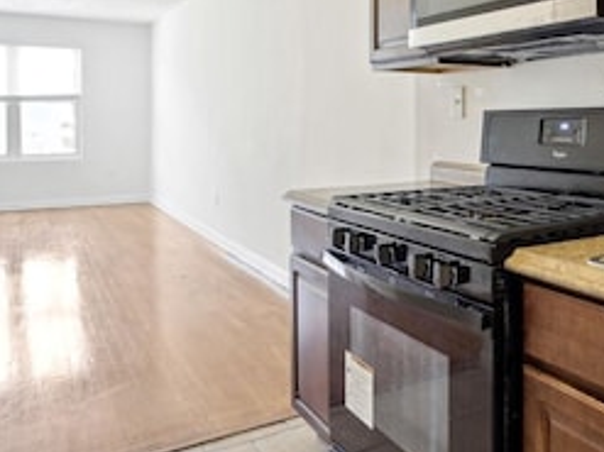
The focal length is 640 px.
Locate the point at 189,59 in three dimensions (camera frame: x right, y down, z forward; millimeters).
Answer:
(-1111, -1781, 6998)

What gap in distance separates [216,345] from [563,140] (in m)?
2.40

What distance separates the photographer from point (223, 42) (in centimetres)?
579

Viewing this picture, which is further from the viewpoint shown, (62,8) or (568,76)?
(62,8)

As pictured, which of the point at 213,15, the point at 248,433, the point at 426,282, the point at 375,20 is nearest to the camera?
the point at 426,282

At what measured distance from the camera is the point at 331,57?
3676 millimetres

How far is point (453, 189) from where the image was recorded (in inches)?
81.7

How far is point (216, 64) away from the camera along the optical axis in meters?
6.06

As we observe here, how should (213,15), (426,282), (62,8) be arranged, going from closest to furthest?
(426,282), (213,15), (62,8)

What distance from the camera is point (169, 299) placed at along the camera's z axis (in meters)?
4.59

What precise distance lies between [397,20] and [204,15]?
4647 millimetres

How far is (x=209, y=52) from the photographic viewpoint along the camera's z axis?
247 inches

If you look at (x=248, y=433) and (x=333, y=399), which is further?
(x=248, y=433)

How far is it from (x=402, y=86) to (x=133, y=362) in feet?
6.12

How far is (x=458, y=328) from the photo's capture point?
4.50 ft

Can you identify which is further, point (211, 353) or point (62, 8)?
point (62, 8)

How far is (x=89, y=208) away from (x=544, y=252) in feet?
26.8

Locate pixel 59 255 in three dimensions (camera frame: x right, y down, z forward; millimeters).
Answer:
(-1894, 172, 6092)

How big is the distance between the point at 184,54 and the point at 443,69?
210 inches

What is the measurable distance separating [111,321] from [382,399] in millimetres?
2750

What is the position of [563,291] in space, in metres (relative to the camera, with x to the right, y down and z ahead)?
(0.49, 0.13, 1.15)

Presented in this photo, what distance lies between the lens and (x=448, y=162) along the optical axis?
2454 mm

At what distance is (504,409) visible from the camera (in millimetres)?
1290
